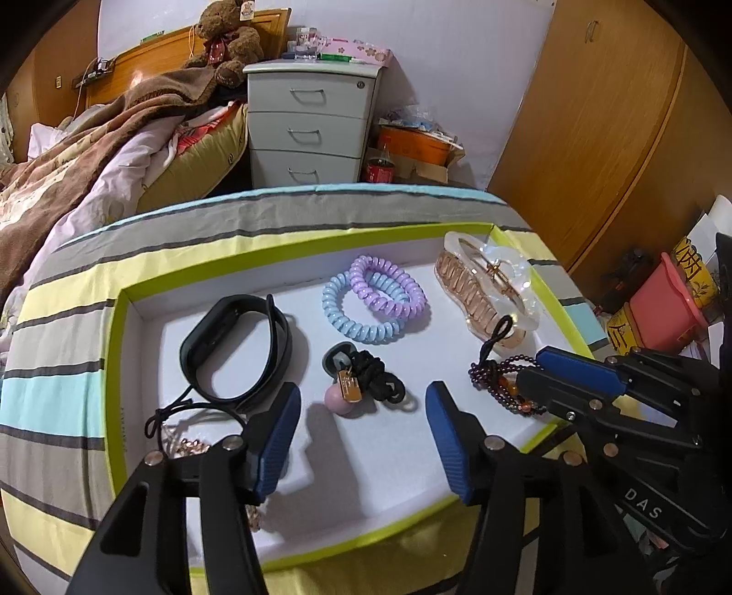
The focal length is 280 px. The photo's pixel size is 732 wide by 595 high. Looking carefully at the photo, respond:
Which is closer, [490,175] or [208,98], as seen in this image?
[208,98]

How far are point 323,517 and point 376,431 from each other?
0.052 meters

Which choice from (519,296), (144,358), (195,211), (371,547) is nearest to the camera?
(371,547)

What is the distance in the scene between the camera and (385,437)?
13.2 centimetres

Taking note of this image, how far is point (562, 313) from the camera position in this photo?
16.4 cm

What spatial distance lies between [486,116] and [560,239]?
747 millimetres

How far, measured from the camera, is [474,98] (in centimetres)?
88.1

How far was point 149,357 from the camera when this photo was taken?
131 millimetres

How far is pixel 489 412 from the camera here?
147 millimetres

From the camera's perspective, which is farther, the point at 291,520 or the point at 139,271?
the point at 139,271

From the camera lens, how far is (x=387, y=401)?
14.3cm

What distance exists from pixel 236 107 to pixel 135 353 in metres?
0.926

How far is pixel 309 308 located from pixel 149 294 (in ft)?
0.332

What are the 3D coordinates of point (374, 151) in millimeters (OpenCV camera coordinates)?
(48, -608, 920)

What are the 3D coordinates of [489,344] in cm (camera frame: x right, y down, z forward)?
(7.1, 1.7, 14.6)

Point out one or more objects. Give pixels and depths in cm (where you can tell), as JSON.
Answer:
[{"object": "black wristband", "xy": [235, 347], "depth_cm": 14.5}, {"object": "gold chain", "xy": [181, 443]}, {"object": "dark bead bracelet", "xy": [505, 384]}]

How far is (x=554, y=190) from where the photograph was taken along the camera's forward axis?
650 mm

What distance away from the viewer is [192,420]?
11.8cm
